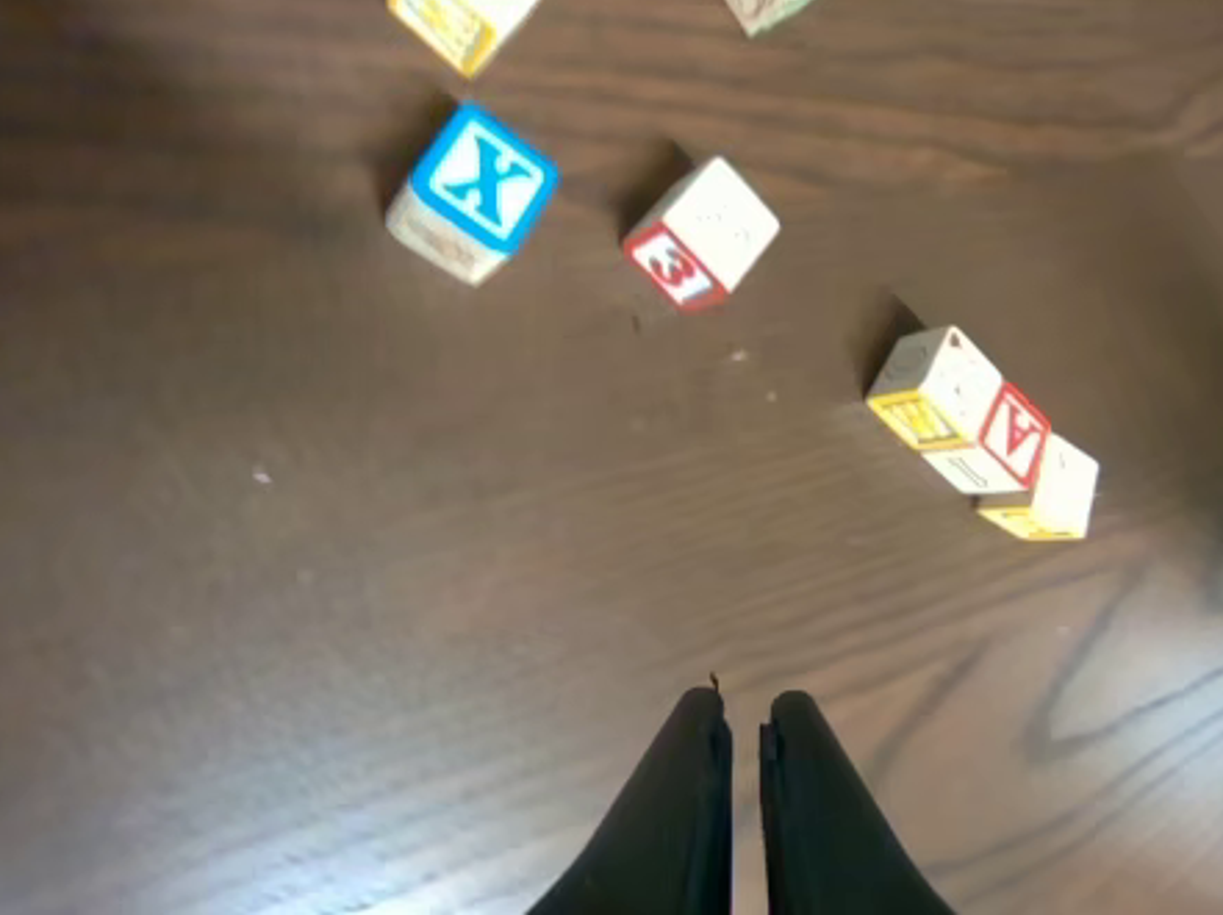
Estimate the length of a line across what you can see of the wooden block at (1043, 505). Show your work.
Actual size ≈ 4.1 cm
Edges: (1013, 534), (1092, 460)
Size in the image = √((1092 - 1013)² + (534 - 460)²) = 108 px
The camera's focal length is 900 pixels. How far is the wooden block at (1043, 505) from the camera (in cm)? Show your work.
Depth = focal length × actual size / size in the image = 900 × 4.1 / 108 = 34.2 cm
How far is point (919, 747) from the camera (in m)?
0.322
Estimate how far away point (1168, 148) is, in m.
0.459
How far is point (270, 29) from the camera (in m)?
0.234
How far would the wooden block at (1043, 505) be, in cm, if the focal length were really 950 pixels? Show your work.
Depth = focal length × actual size / size in the image = 950 × 4.1 / 108 = 36.1 cm
